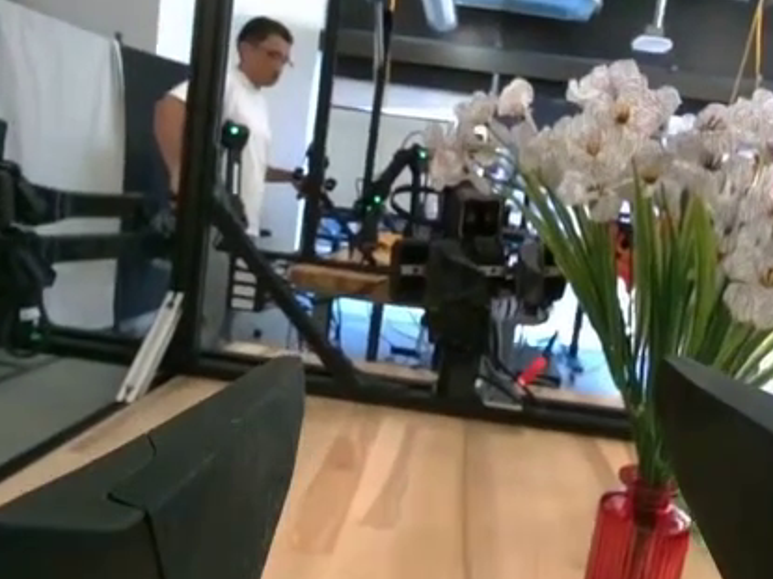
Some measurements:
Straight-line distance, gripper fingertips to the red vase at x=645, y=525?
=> 9.9 in.
